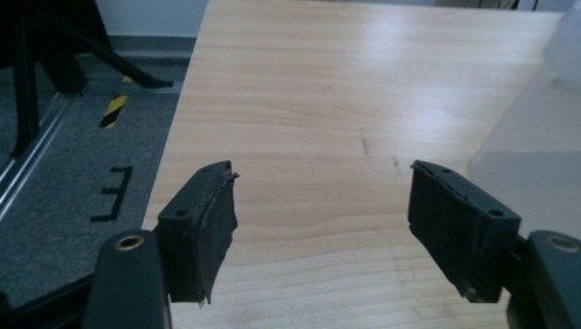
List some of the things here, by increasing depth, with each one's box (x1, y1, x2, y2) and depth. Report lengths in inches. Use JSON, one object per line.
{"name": "translucent plastic container", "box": [470, 1, 581, 237], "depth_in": 6.5}
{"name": "black metal stand", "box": [11, 0, 173, 158], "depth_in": 38.2}

